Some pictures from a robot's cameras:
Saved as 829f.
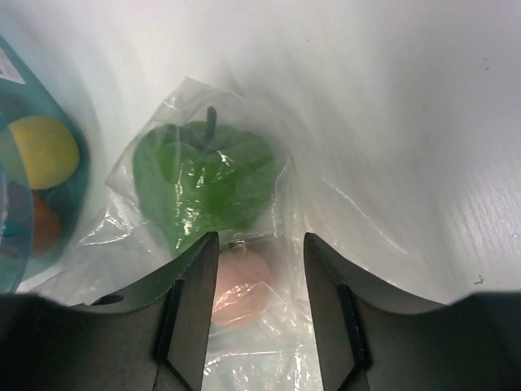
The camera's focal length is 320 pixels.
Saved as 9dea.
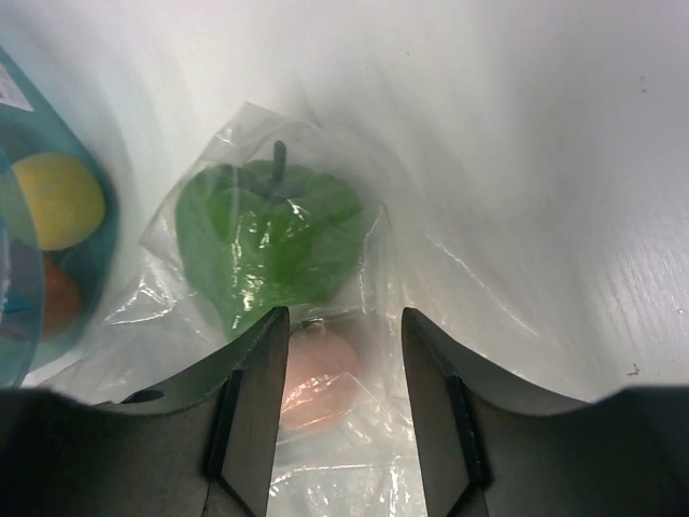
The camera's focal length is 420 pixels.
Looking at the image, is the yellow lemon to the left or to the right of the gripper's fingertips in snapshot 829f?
left
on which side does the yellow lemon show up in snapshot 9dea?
left
